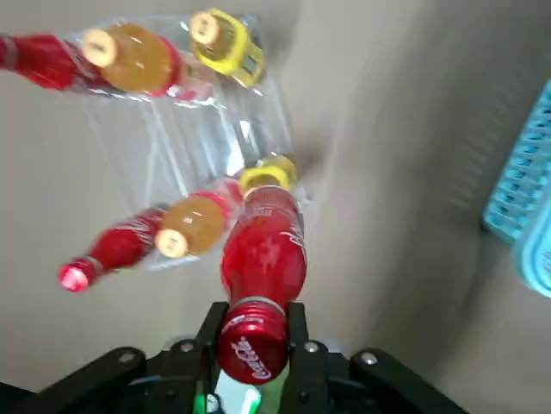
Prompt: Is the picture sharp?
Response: No, it is rather soft and slightly blurry, especially toward the right side.

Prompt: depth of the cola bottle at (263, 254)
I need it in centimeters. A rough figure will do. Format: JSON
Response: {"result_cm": 17}

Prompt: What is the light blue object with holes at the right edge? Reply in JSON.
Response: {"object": "plastic basket"}

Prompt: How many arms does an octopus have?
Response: eight

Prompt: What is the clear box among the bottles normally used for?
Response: holding or storing things

